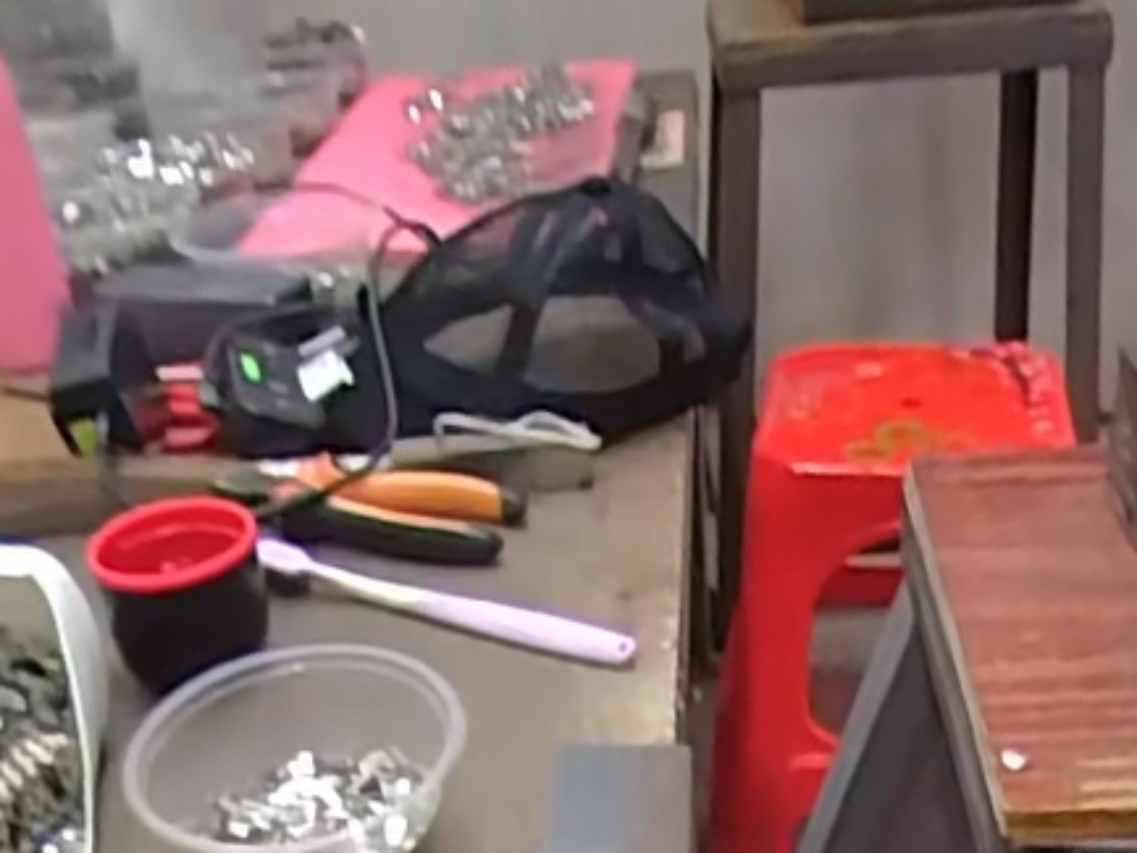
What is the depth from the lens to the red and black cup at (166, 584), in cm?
59.5
